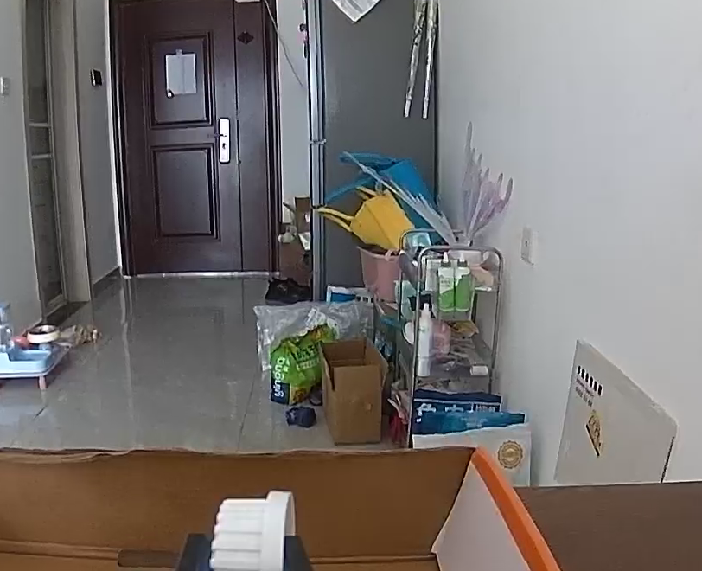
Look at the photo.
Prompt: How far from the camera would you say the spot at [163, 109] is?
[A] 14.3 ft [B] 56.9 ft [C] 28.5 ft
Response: A

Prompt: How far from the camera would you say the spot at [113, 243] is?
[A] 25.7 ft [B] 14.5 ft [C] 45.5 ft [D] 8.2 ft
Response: B

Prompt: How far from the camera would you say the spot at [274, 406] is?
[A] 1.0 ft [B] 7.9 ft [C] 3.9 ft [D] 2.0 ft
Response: B

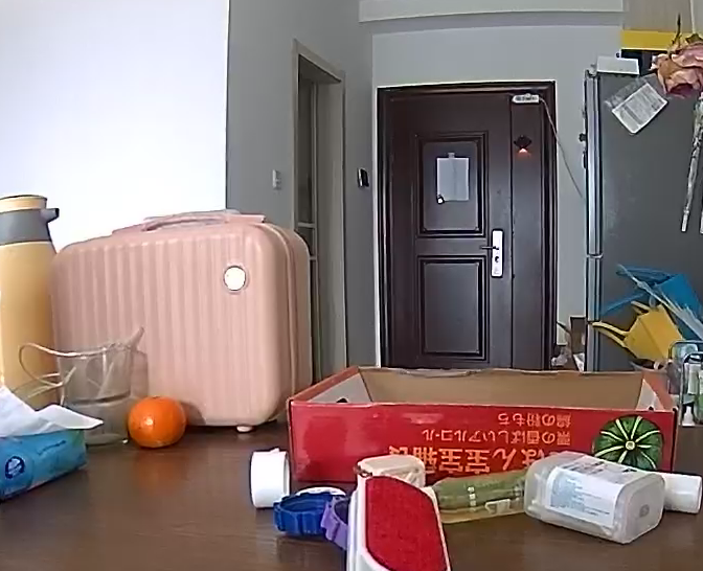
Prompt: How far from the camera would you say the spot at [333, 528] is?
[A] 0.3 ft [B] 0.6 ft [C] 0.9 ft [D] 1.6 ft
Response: D

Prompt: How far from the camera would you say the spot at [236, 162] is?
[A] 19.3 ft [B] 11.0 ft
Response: B

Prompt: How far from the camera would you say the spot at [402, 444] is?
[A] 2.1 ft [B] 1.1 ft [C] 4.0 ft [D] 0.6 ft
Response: A

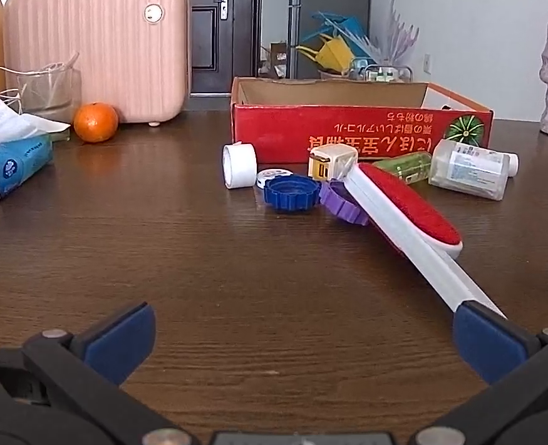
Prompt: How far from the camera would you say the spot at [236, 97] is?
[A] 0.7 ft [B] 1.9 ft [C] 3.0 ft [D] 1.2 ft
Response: B

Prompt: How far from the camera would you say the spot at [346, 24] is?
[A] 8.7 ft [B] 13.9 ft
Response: A

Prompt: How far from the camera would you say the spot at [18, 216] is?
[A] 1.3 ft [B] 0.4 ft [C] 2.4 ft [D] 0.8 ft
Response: A

